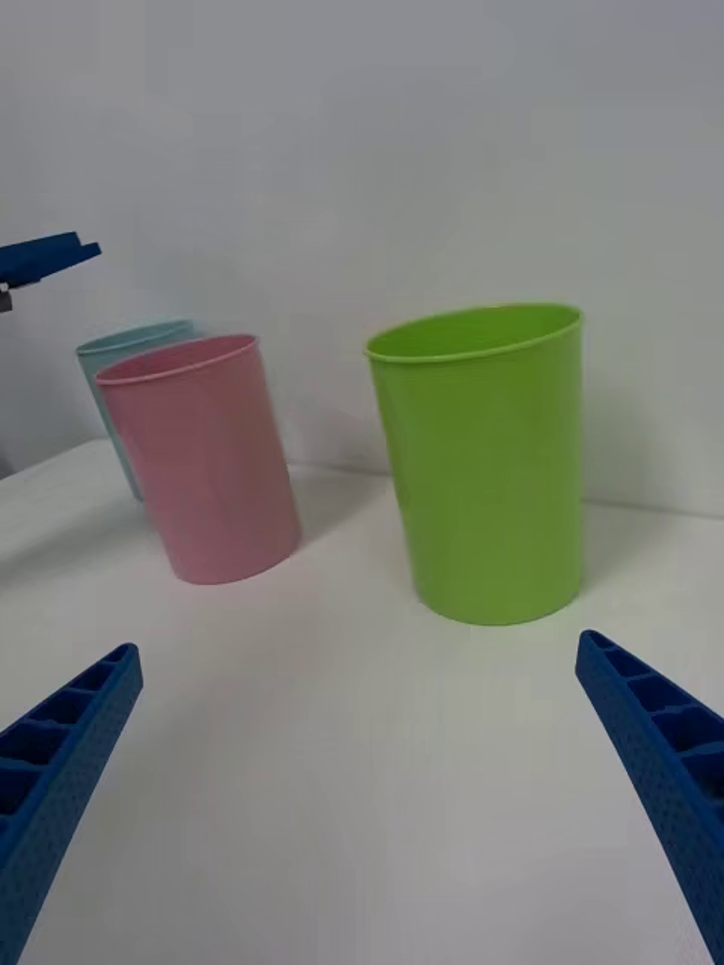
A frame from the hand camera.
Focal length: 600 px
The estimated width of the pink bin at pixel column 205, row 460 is 140 mm.
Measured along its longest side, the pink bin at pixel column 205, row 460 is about 262 mm.
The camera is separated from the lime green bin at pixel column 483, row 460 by 388 mm.
